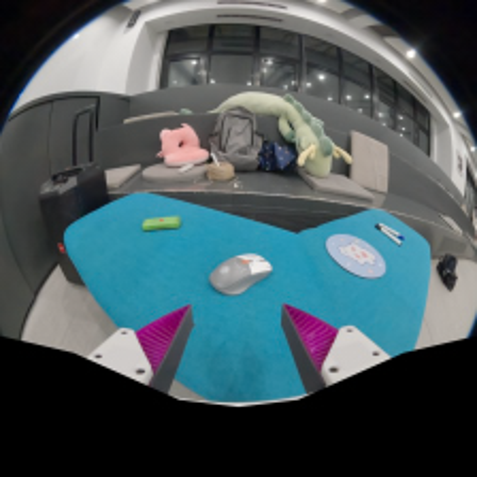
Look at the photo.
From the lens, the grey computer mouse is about thirty-two centimetres away.
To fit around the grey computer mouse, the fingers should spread six centimetres.
